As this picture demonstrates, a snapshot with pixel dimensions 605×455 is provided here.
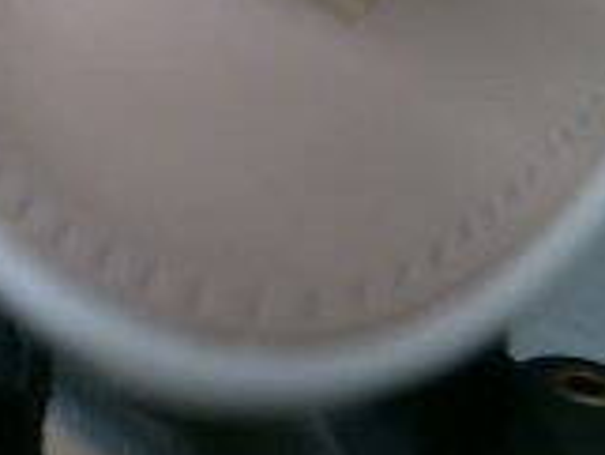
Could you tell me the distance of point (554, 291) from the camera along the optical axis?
0.130 m

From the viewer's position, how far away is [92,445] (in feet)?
0.373

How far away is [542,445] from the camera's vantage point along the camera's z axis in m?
0.072

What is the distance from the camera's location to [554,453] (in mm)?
71

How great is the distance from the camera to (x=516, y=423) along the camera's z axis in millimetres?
77

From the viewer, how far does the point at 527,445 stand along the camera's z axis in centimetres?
7.5

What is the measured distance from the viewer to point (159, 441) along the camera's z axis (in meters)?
0.113
